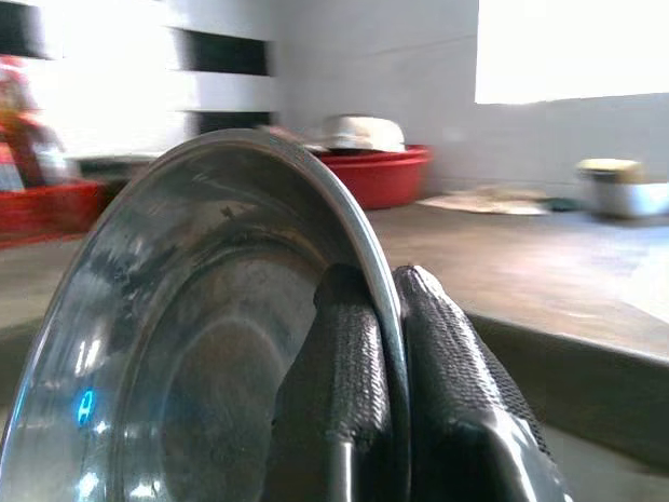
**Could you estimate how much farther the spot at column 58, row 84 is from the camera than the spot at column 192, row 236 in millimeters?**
720

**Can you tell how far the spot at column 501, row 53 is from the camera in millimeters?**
880

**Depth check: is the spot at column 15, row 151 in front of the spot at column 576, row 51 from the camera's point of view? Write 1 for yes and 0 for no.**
1

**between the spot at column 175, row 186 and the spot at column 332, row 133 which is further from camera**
spot at column 332, row 133

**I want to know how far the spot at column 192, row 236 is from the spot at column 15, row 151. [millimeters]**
714

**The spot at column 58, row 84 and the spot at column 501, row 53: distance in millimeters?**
902

